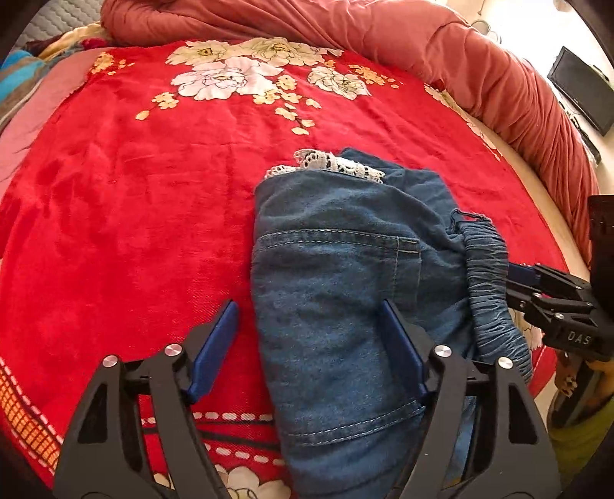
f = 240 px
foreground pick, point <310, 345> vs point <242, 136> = Point <310, 345>.
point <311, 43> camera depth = 15.3 in.
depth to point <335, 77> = 12.5 in.
